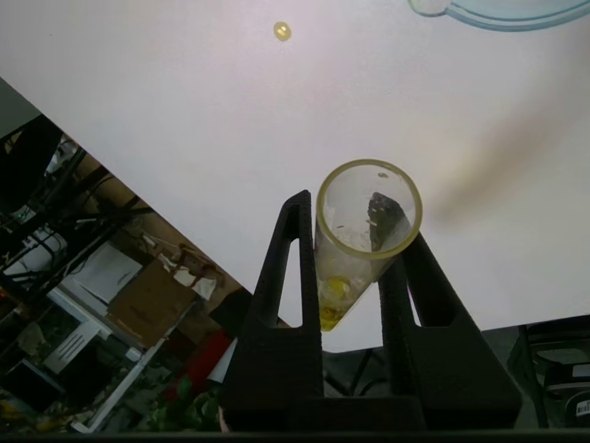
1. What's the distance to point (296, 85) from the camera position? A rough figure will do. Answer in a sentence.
The estimated depth of point (296, 85) from the camera is 24 centimetres.
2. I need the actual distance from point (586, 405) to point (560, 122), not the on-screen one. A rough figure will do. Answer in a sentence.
The vector from point (586, 405) to point (560, 122) has a length of 21 centimetres.
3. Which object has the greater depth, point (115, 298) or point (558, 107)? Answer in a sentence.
Given point (115, 298) and point (558, 107), the farther one from the lens is point (115, 298).
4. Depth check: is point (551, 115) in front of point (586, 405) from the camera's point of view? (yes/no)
yes
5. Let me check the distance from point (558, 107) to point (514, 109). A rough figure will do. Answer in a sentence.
A straight line from point (558, 107) to point (514, 109) would be 2 centimetres long.
